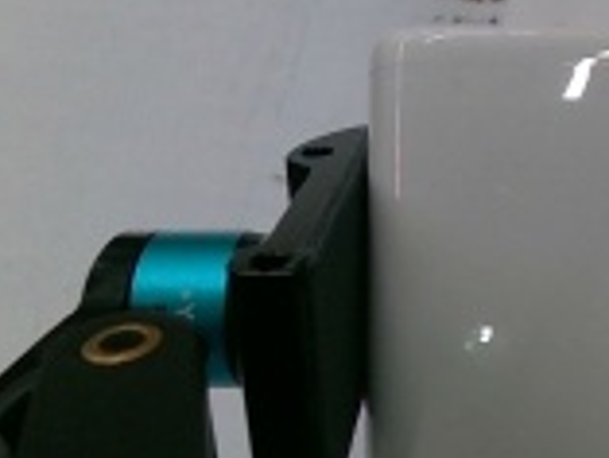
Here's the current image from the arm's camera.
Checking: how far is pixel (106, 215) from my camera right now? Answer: It's 32.6 cm away.
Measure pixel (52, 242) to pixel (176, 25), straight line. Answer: ~9.2 cm
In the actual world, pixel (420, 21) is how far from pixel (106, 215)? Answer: Estimated: 13.2 cm.
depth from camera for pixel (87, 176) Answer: 33.5 cm from the camera.
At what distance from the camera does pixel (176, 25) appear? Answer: 34.0 cm, roughly.
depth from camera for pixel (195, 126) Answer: 32.3 cm or so.
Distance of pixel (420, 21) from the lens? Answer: About 29.9 cm from the camera.
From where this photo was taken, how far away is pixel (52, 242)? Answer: Close to 33.2 cm.
